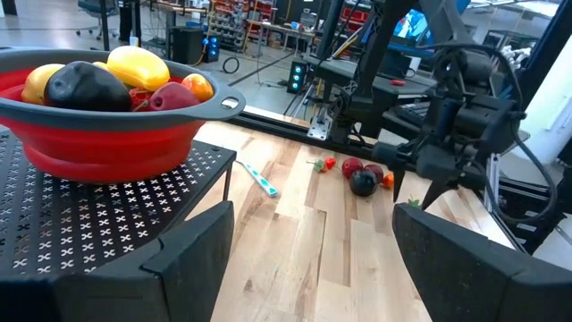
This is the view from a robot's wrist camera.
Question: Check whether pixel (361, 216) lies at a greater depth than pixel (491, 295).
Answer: yes

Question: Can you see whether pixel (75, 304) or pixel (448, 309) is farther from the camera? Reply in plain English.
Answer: Seen from the camera, of pixel (75, 304) and pixel (448, 309) the further one is pixel (448, 309).

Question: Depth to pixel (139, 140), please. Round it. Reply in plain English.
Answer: The camera depth at pixel (139, 140) is 21 cm.

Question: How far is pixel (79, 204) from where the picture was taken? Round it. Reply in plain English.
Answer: The distance from the camera to pixel (79, 204) is 21 cm.

